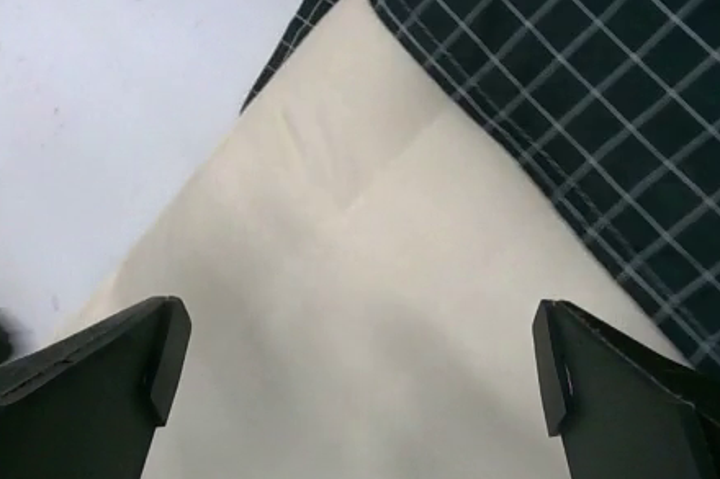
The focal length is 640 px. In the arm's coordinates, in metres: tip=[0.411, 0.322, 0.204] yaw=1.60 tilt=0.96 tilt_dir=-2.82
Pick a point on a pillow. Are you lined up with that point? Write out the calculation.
Pillow: pixel (336, 383)
Where the gripper would land, going straight down: (486, 286)
Error right in the picture: about -0.075 m
Error up in the picture: about -0.049 m
Picture right, in the arm's axes = (cos(yaw), sin(yaw)) = (cos(1.60), sin(1.60)) = (-0.029, 1.000)
Picture up, in the arm's axes = (-sin(yaw), cos(yaw)) = (-1.000, -0.029)
Move = error right * picture right + error up * picture up = -0.075 * (-0.029, 1.000) + (-0.049) * (-1.000, -0.029) = (0.051, -0.074) m
New position = tip + move = (0.411, 0.322) + (0.051, -0.074) = (0.462, 0.248) m
Length of the move = sqrt(0.051^2 + (-0.074)^2) = 0.090 m
Lined up (within 0.02 m)? 0.090 >= 0.02, so no
